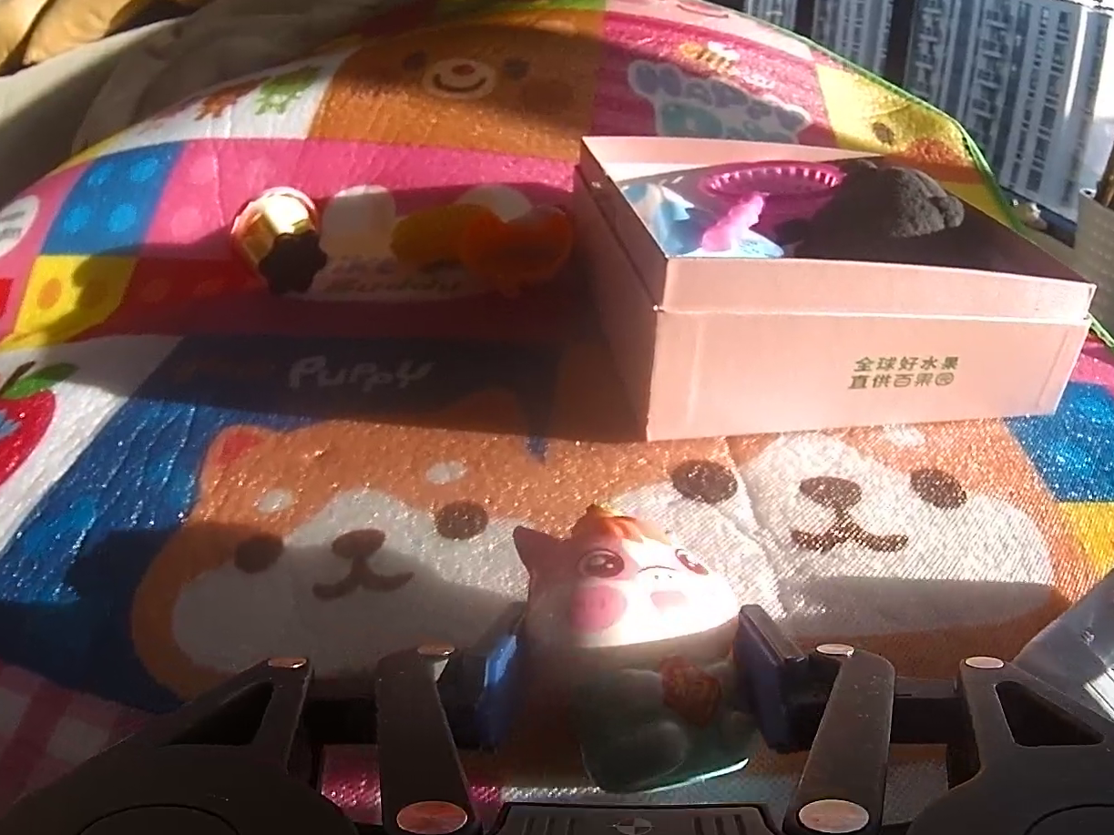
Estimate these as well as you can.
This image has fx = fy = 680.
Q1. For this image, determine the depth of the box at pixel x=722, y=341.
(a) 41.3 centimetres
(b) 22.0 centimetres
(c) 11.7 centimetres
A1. (b)

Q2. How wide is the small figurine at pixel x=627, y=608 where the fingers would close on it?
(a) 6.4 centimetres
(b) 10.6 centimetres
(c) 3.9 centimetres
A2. (c)

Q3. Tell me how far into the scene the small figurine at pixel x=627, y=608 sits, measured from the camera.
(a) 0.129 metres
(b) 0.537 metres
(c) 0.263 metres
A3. (a)

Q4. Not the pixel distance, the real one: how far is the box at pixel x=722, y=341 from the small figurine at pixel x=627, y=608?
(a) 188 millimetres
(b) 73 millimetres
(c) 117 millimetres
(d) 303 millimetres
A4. (c)

